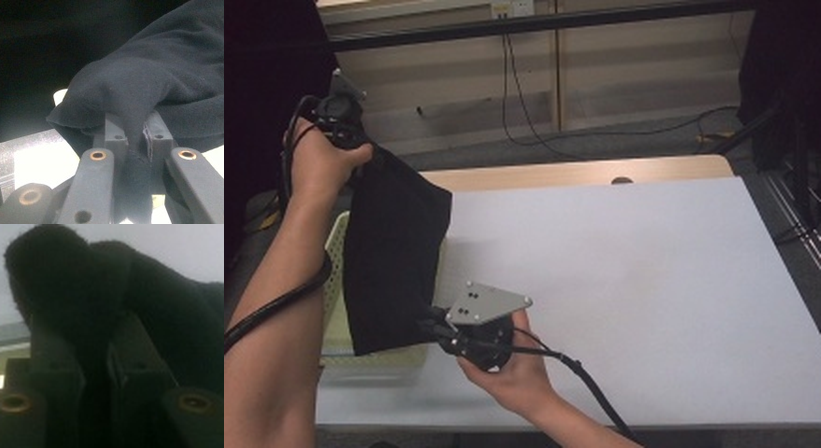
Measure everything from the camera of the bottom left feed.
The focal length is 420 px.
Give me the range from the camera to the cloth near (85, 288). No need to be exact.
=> 0.11 metres
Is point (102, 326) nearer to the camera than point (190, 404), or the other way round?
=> point (190, 404)
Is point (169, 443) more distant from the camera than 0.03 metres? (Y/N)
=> Y
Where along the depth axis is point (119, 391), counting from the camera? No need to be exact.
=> 0.08 metres
